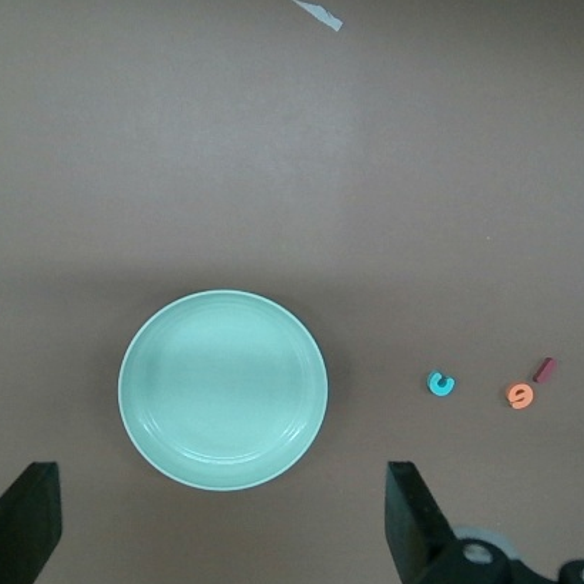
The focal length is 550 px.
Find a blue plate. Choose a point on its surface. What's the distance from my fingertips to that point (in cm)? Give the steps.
Where the fingertips would meet: at (224, 474), depth ≈ 16.4 cm
Blue plate: at (221, 376), depth ≈ 54.0 cm
Ahead = object depth - fingertip depth = 54.0 - 16.4 = 37.6 cm
Right of the fingertips ≈ -2.7 cm
Down from the fingertips ≈ 4.7 cm
Total distance = √(ahead² + right² + down²) = √(37.6² + (-2.7)² + 4.7²) = 38.0 cm
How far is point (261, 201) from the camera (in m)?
0.53
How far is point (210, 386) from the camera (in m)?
0.54
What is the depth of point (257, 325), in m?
0.53
